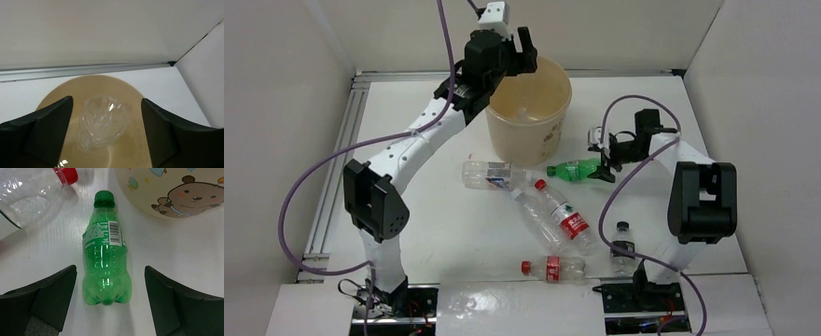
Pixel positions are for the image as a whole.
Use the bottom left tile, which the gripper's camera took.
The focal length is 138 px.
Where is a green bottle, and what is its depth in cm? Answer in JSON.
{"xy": [105, 269], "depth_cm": 15.8}
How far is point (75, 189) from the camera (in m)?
0.216
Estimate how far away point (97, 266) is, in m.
0.159
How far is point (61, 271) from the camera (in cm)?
12.0
